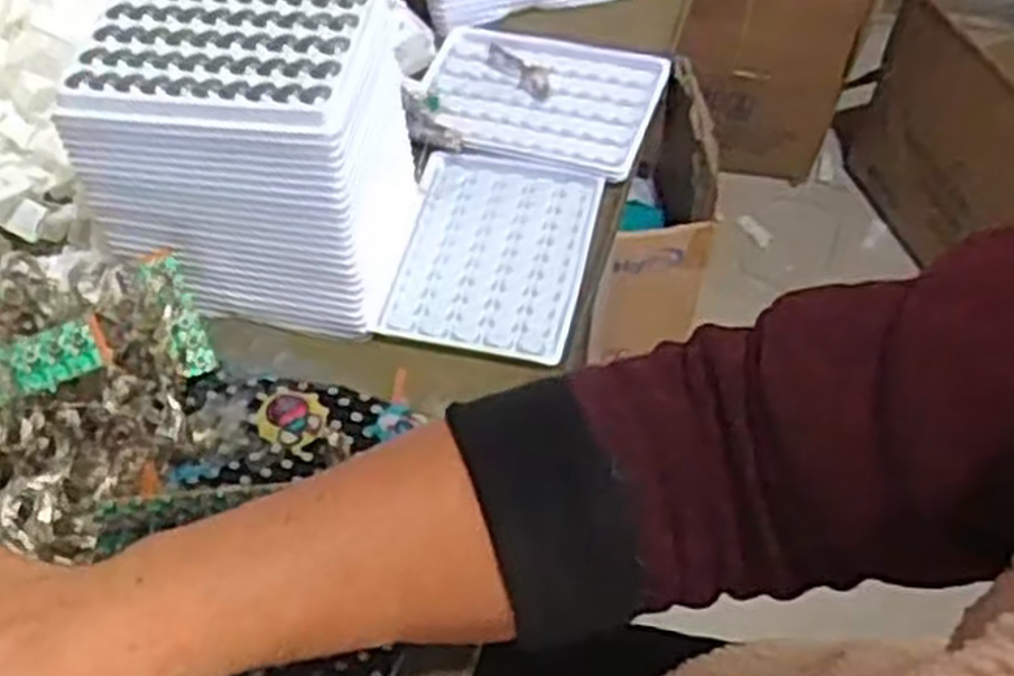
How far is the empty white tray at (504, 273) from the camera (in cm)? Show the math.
Edges: (513, 160), (466, 354)
Physical size ≈ 10.0 cm
Size in the image = sqrt((513 - 466)^2 + (354 - 160)^2) = 200 px
Focal length ≈ 1080 px
Depth = focal length * physical size / size in the image = 1080 * 10.0 / 200 = 54.0 cm
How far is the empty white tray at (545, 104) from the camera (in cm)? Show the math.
Edges: (423, 76), (650, 125)
Physical size ≈ 13.0 cm
Size in the image = sqrt((650 - 423)^2 + (125 - 76)^2) = 232 px
Depth = focal length * physical size / size in the image = 1080 * 13.0 / 232 = 60.5 cm
